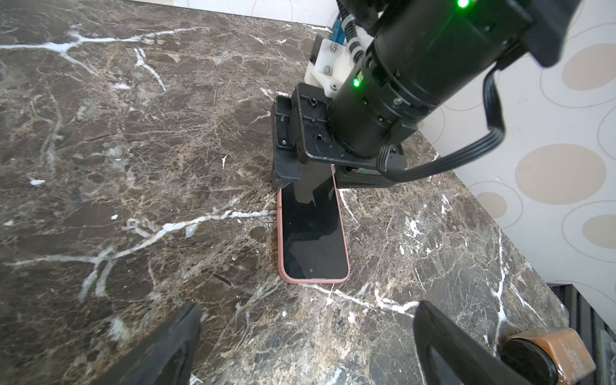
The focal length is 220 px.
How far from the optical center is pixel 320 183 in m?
0.264

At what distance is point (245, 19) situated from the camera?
387 millimetres

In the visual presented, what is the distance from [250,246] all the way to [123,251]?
9.5 centimetres

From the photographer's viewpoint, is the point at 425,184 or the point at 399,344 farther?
the point at 425,184

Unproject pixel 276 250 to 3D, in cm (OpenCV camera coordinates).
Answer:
(-2.8, 5.2, 21.0)

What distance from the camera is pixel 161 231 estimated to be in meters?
0.178

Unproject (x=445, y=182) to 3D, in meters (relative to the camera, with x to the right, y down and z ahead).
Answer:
(0.259, -0.018, 0.397)

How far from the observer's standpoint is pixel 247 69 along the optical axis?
1.059 feet

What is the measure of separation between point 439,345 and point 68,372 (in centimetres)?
19.9

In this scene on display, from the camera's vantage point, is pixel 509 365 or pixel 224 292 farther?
pixel 509 365

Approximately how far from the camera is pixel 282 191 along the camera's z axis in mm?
234

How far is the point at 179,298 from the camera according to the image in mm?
163

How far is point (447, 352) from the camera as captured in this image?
0.074 meters

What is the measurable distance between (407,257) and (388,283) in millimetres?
53

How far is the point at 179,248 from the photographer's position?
7.01 inches

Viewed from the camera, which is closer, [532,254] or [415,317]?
[415,317]

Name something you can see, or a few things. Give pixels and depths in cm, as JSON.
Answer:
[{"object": "brown jar", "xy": [549, 353], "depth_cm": 23.4}, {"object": "marble table", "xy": [133, 167], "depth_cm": 19.3}, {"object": "pink phone case", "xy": [280, 237], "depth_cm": 21.2}]

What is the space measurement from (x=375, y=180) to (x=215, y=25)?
34.8cm
